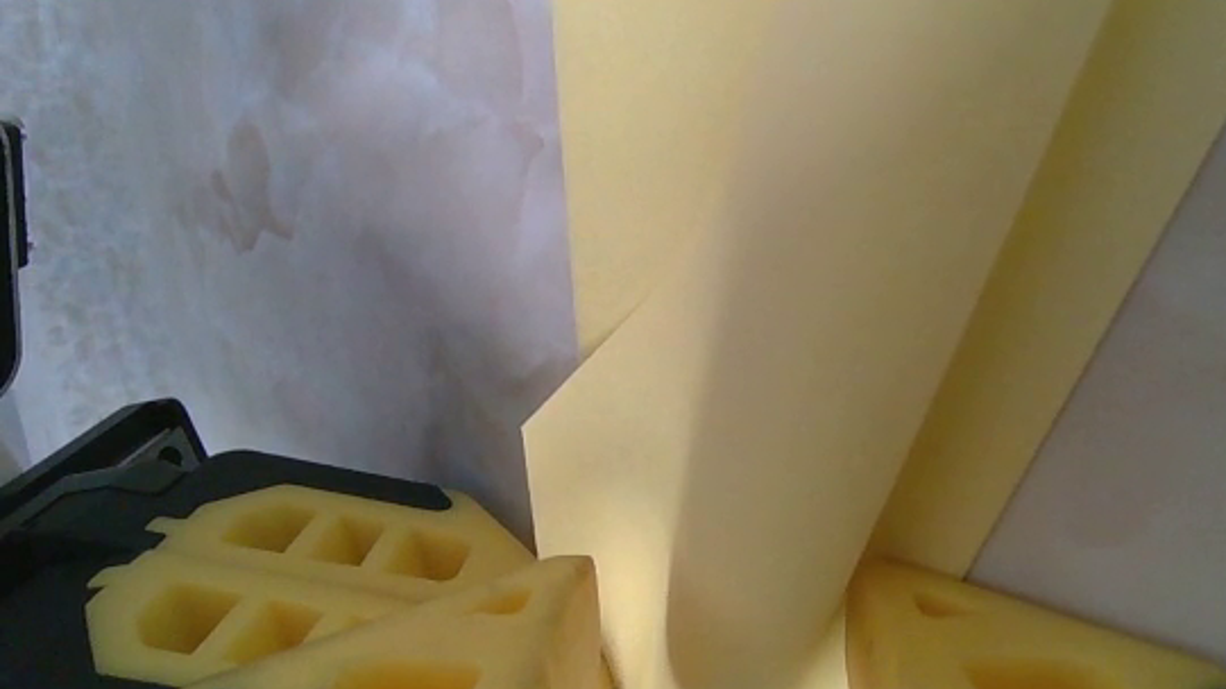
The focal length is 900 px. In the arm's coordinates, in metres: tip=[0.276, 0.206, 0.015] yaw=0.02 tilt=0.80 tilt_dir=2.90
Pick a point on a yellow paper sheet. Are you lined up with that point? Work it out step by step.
Yellow paper sheet: pixel (721, 449)
Spot straight below the gripper: (731, 602)
Error right in the image ~ -0.002 m
Error up in the image ~ 0.017 m
Image right, in the arm's axes = (cos(yaw), sin(yaw)) = (cos(0.02), sin(0.02)) = (1.000, 0.020)
Image up, in the arm's axes = (-sin(yaw), cos(yaw)) = (-0.020, 1.000)
Move = error right * image right + error up * image up = -0.002 * (1.000, 0.020) + 0.017 * (-0.020, 1.000) = (-0.002, 0.017) m
Target = tip + move = (0.276, 0.206) + (-0.002, 0.017) = (0.274, 0.223) m
Distance to move = sqrt((-0.002)**2 + 0.017**2) = 0.017 m
Lined up (within 0.02 m)? 0.017 < 0.02, so yes
